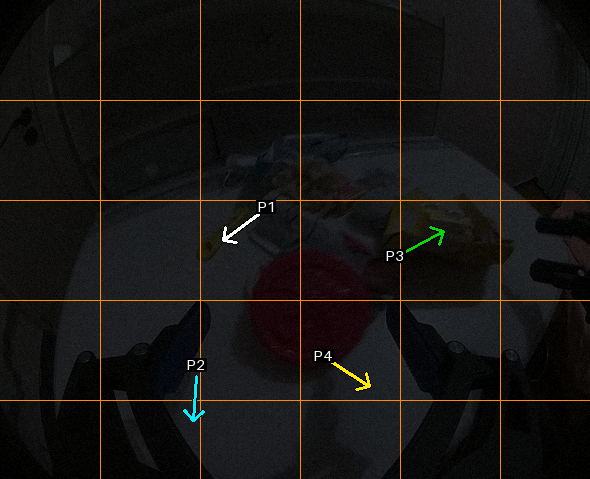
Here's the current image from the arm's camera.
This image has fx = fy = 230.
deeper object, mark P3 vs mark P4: mark P3
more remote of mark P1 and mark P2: mark P1
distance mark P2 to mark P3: 277 millimeters
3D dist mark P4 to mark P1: 190 millimeters
